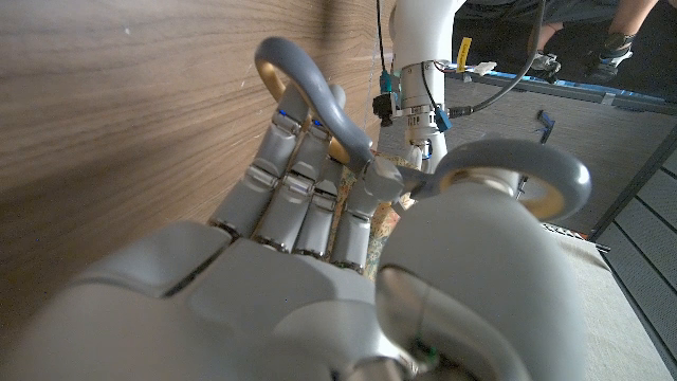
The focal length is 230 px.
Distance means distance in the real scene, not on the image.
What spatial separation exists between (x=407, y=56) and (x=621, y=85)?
191.5cm

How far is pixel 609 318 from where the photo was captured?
632 mm

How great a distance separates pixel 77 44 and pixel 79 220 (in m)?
0.09

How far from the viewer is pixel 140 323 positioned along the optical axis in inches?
1.97

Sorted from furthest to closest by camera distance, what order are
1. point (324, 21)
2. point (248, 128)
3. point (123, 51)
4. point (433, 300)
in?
point (324, 21) > point (248, 128) > point (123, 51) > point (433, 300)

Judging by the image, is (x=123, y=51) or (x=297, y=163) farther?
(x=123, y=51)

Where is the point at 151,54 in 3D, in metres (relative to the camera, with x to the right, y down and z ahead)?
(-0.123, -0.086, 0.151)

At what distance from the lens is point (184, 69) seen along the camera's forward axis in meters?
0.17

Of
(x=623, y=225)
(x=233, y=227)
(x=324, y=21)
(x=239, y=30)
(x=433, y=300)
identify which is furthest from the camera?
(x=623, y=225)

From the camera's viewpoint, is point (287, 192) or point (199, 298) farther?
point (287, 192)

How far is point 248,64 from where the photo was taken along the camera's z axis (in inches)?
8.83

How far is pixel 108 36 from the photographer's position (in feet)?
0.43

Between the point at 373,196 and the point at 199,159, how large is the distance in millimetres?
174

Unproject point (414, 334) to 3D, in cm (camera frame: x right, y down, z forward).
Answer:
(1.4, 2.5, 4.7)

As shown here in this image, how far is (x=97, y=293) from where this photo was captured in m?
0.05

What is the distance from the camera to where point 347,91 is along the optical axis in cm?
48.0

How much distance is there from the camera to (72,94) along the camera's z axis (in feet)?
0.41

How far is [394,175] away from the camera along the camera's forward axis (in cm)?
9.5

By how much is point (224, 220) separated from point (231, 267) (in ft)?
0.08

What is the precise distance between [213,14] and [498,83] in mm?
1842

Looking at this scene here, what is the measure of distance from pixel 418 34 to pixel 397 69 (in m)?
0.04

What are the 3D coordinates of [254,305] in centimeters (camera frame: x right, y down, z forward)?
(-2.2, 2.5, 5.9)

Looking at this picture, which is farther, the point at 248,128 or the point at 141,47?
the point at 248,128
